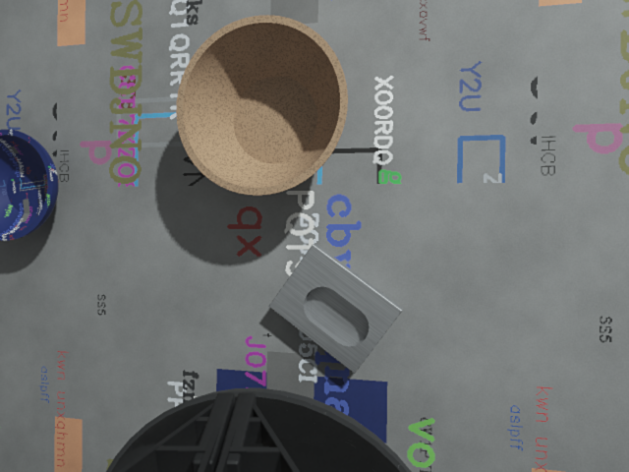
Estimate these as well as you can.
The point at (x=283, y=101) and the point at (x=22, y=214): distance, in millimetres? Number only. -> 233
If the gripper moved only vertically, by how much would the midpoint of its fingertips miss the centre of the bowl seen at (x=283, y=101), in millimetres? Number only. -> 139
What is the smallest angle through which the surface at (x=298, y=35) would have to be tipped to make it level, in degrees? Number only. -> 72
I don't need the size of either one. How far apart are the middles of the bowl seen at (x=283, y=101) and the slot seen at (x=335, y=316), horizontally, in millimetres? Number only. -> 143
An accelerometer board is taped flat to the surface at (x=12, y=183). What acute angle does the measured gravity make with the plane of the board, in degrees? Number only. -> 89
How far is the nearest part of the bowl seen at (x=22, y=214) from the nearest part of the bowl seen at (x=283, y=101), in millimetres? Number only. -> 115
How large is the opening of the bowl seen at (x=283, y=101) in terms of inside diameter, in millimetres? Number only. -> 103
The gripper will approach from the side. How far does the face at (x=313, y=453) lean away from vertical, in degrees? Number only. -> 89
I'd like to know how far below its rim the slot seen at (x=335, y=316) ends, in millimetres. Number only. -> 10
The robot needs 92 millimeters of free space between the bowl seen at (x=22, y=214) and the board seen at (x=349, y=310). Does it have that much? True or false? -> true
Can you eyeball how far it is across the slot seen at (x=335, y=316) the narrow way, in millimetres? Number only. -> 27
